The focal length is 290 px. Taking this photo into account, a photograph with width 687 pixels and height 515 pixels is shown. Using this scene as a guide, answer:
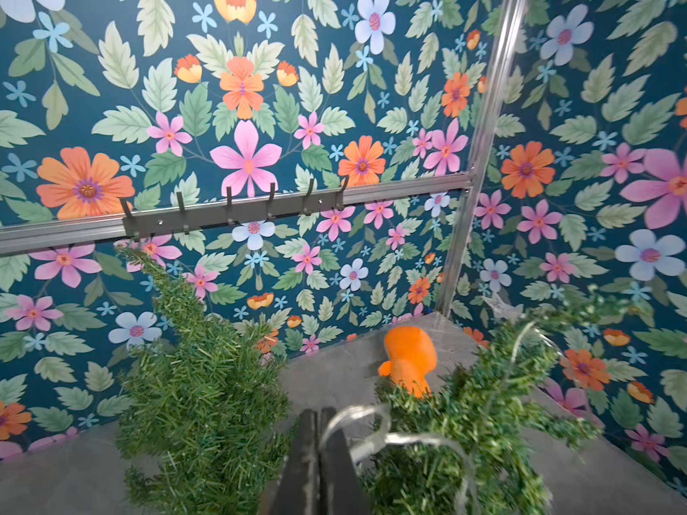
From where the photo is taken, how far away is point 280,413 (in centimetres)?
33.4

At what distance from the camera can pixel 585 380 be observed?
0.681 m

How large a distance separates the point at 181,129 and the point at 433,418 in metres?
0.505

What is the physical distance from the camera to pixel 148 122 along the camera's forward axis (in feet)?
1.397

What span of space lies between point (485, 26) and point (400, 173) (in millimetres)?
333

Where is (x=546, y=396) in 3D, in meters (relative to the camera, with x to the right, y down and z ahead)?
(0.470, 0.304, 0.701)

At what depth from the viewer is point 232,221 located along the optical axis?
505 mm

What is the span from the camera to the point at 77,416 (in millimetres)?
538

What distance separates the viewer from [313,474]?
0.212 ft

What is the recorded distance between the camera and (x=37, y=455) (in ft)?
1.618

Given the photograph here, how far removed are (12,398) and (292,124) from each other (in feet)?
2.242

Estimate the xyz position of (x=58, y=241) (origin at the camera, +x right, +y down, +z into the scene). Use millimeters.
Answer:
(-427, -22, 402)

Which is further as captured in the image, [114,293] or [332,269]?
[332,269]

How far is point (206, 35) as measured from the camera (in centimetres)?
41.9

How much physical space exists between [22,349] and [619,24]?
1147mm

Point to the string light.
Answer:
(356, 409)

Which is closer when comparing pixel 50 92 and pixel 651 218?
pixel 50 92

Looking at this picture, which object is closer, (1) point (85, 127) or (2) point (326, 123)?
(1) point (85, 127)
